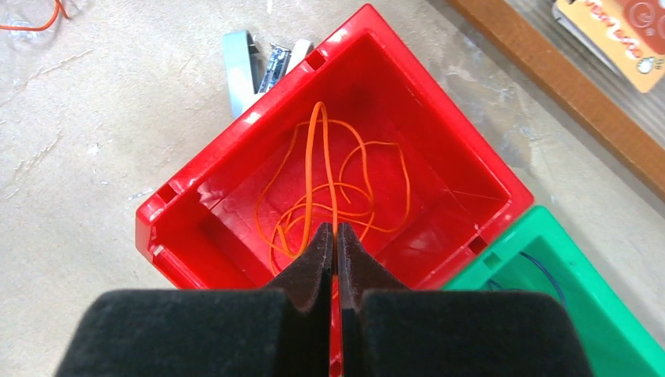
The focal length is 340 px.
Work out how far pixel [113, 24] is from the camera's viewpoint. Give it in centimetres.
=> 22.1
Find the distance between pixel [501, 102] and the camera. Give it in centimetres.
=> 23.2
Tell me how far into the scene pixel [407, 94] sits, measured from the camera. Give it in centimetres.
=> 16.5
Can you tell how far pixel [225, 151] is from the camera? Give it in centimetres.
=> 15.2
